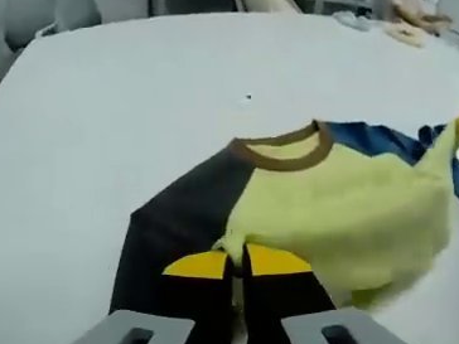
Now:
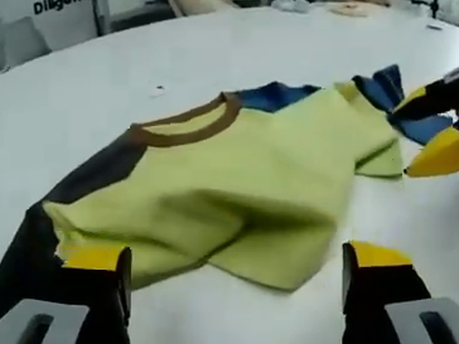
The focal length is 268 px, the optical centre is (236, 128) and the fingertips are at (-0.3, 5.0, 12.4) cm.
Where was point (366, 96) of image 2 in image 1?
[435, 150]
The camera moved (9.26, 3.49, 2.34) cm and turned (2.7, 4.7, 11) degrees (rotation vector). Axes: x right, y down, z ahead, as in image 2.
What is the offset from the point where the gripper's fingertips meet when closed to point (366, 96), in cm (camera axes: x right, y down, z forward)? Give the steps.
Same point in image 1: (435, 150)
Lens distortion: too large to triangulate
Depth ≈ 31.3 cm
Right of the camera ≈ 16.6 cm
Down from the camera ≈ -4.1 cm
Offset = (right, down, depth) - fingertips = (16.6, -4.1, 31.3) - (-0.3, 5.0, 12.4) = (16.9, -9.1, 18.9) cm
Would the fingertips close on that exact spot? no
